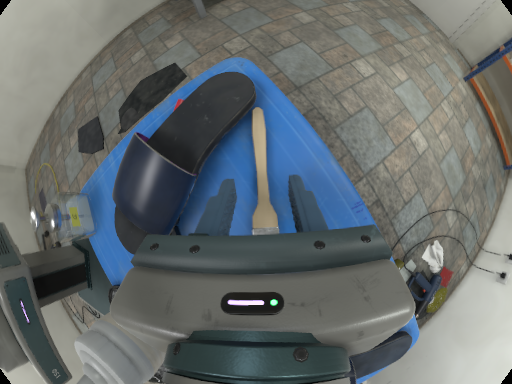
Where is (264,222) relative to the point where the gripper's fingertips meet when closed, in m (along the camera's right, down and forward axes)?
(0.004, 0.037, 0.036)

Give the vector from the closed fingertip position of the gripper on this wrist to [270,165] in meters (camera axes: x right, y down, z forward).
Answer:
(0.011, -0.025, 0.045)

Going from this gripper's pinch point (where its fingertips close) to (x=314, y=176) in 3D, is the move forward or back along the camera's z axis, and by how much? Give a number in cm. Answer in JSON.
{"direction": "forward", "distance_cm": 4.1}

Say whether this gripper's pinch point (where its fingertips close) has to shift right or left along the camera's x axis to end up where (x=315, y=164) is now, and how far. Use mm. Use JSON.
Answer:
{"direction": "right", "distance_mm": 63}

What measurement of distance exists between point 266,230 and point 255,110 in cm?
13.8

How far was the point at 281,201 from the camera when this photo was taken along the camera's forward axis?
206 millimetres

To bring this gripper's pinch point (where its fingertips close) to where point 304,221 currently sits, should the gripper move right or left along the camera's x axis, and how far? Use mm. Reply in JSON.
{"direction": "right", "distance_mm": 22}

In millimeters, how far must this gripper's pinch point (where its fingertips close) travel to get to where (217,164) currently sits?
75

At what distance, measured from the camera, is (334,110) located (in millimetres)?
700

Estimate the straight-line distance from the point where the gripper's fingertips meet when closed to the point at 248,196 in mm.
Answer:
48

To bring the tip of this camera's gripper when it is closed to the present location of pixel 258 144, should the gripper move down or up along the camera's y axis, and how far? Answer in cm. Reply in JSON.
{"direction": "up", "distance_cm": 4.8}

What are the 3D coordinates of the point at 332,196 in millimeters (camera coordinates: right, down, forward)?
(87, 5, 202)

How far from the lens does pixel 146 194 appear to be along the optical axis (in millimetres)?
154

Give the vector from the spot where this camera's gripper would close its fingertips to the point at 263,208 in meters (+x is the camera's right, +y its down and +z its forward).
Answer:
(0.003, 0.022, 0.037)

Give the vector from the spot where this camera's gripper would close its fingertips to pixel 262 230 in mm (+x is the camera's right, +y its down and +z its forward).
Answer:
(2, 46, 35)

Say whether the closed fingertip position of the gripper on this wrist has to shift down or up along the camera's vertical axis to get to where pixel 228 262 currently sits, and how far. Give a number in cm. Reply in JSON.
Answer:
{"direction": "down", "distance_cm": 3.1}

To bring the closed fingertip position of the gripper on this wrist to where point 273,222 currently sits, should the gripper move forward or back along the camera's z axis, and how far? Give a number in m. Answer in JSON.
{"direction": "forward", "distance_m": 0.035}

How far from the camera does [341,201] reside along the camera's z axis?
20.1 cm
